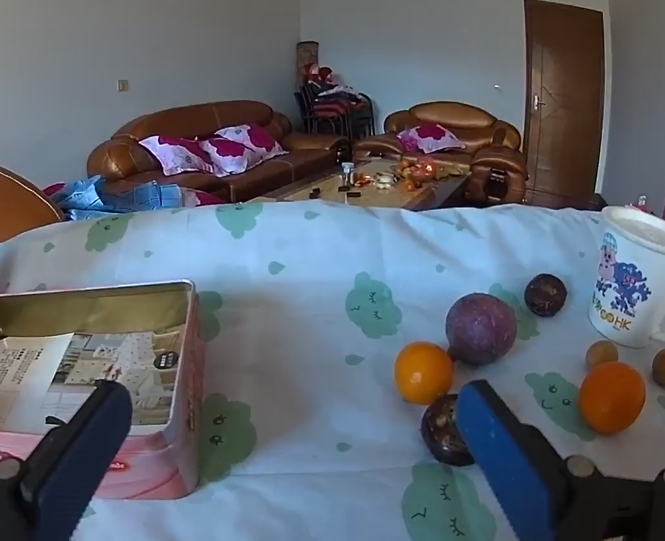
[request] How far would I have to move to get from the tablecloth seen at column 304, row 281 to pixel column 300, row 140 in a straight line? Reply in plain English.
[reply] In the real scene, the tablecloth seen at column 304, row 281 and pixel column 300, row 140 are separated by 3.30m, point to point.
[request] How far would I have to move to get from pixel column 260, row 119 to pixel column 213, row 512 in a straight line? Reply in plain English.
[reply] In the real scene, pixel column 260, row 119 and pixel column 213, row 512 are separated by 3.55m, point to point.
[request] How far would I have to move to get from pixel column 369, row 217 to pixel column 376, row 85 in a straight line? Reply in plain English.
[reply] In the real scene, pixel column 369, row 217 and pixel column 376, row 85 are separated by 4.26m, point to point.
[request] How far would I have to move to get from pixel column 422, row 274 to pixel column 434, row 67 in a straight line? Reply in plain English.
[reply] In the real scene, pixel column 422, row 274 and pixel column 434, row 67 are separated by 4.18m, point to point.
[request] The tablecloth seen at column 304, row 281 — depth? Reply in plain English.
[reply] From where the picture was taken, the tablecloth seen at column 304, row 281 is about 0.33m away.
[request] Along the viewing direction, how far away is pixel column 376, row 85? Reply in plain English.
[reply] Relative to the camera, pixel column 376, row 85 sits at a depth of 4.07m.
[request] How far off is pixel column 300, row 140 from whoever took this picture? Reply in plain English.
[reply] The camera is separated from pixel column 300, row 140 by 3.41m.
